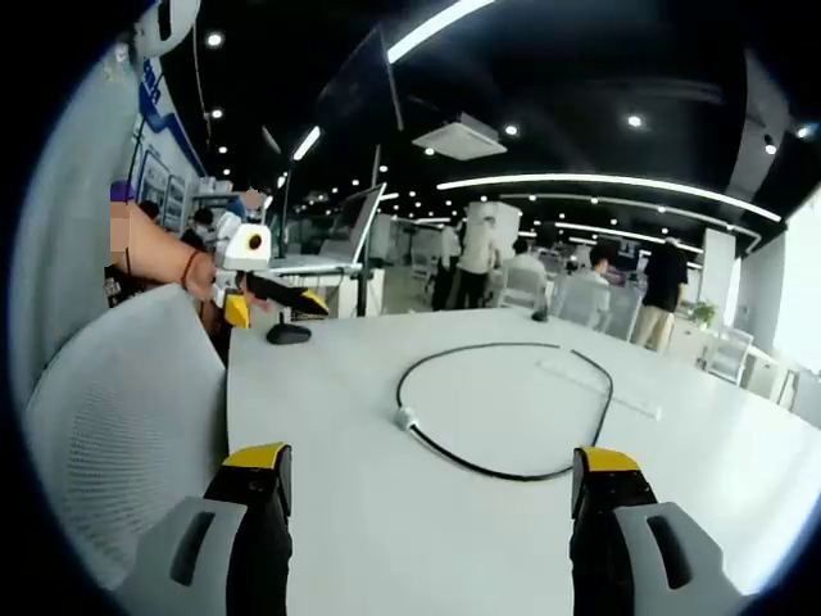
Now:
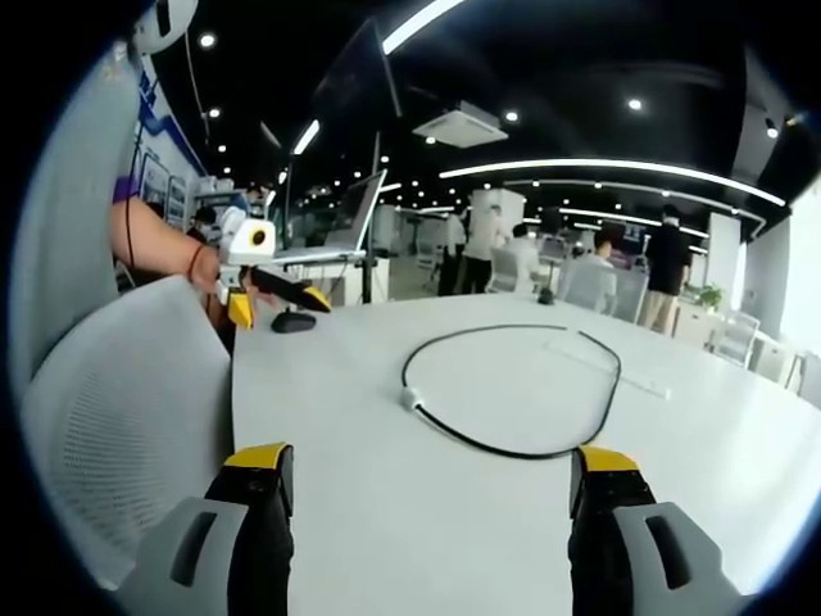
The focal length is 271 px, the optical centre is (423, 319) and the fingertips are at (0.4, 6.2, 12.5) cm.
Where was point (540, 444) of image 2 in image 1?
[533, 465]
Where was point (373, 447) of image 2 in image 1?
[368, 466]
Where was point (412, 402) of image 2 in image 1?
[407, 422]
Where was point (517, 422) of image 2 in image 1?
[510, 443]
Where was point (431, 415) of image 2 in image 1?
[426, 435]
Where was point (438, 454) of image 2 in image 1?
[431, 474]
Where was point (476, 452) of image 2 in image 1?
[470, 473]
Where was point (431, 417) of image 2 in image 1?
[426, 438]
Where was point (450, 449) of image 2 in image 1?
[444, 469]
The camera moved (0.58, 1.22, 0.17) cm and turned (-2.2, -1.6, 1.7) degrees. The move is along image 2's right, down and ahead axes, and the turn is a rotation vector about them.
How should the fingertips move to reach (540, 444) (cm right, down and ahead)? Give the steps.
Match in image 1: (533, 465)
Lens distortion: too large to triangulate
Estimated depth: about 25.3 cm
Right of the camera: about 12.8 cm
Down from the camera: about 13.7 cm
From the fingertips = (right, down, depth) - fingertips = (12.8, 13.7, 25.3) - (0.4, 6.2, 12.5) = (12.4, 7.5, 12.8) cm
Between the fingers? no
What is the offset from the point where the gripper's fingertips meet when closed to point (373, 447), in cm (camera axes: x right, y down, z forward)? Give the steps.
Match in image 1: (368, 466)
Lens distortion: too large to triangulate
Estimated depth: about 24.2 cm
Right of the camera: about -4.8 cm
Down from the camera: about 12.5 cm
From the fingertips = (right, down, depth) - fingertips = (-4.8, 12.5, 24.2) - (0.4, 6.2, 12.5) = (-5.2, 6.3, 11.7) cm
Between the fingers? no
